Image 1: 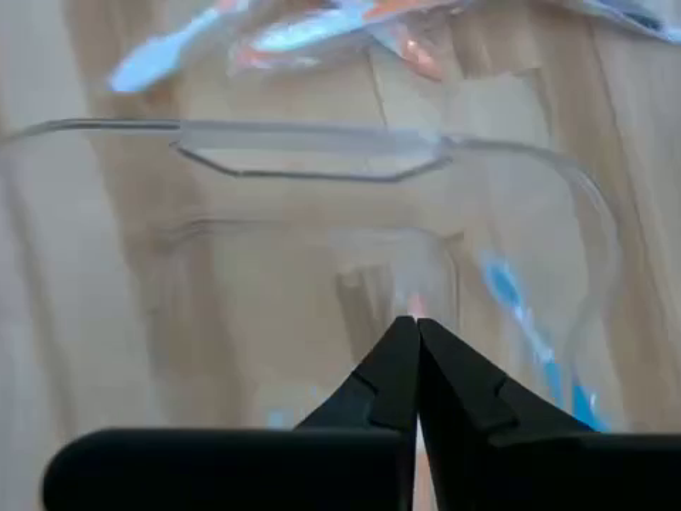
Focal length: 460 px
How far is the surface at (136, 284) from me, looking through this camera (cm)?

Approx. 21.6 cm.

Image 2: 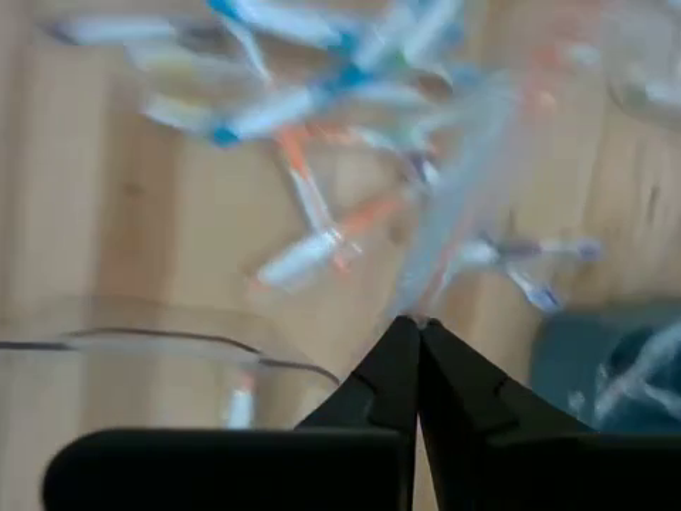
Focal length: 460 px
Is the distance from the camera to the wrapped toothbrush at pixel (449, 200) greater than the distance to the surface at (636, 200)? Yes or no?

No.

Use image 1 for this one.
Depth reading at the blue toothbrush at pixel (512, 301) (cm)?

Approx. 22.9 cm.

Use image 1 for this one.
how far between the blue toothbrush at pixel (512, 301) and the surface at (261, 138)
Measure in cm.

Approx. 14.8 cm.

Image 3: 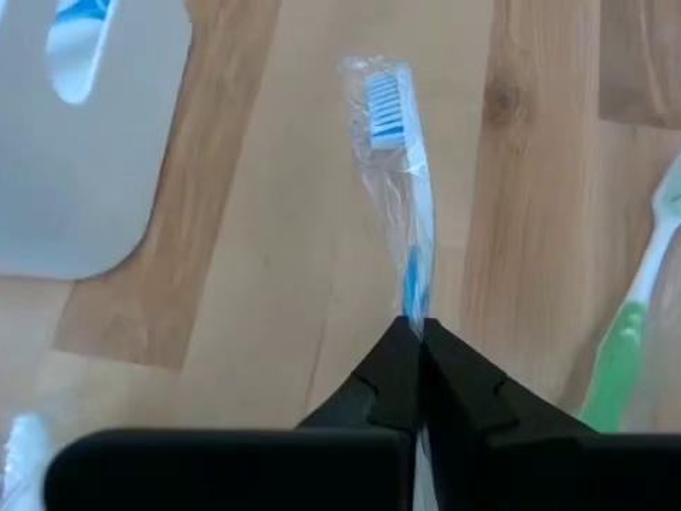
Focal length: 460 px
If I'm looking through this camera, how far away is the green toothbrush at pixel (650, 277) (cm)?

Approx. 14.7 cm.

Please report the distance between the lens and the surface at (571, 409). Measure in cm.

Approx. 13.8 cm.

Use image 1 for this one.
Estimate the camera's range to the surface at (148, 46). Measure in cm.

Approx. 21.7 cm.

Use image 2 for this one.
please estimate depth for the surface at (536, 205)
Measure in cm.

Approx. 35.3 cm.

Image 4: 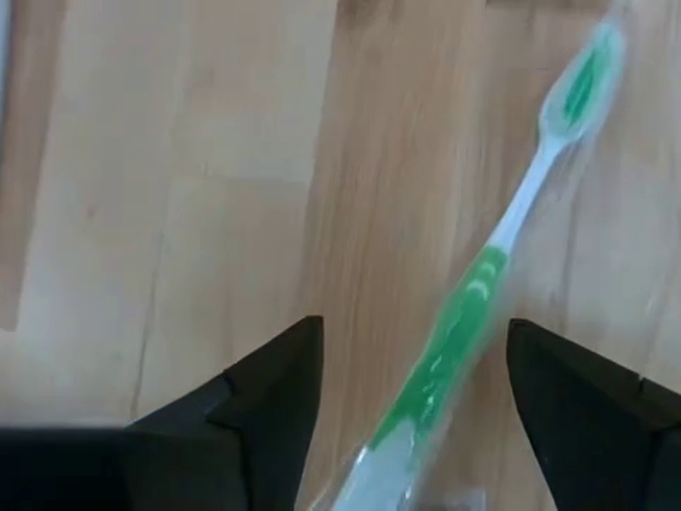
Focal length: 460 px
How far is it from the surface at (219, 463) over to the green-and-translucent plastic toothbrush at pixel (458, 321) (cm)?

Approx. 9.0 cm.

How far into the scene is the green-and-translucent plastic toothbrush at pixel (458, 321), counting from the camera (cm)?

Approx. 12.8 cm.

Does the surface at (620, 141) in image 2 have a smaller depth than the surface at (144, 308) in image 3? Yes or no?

No.

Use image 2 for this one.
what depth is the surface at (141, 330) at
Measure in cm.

Approx. 27.4 cm.

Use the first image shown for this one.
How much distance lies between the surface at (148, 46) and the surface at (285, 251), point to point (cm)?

Approx. 11.3 cm.

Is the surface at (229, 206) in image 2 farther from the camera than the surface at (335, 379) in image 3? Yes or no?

Yes.

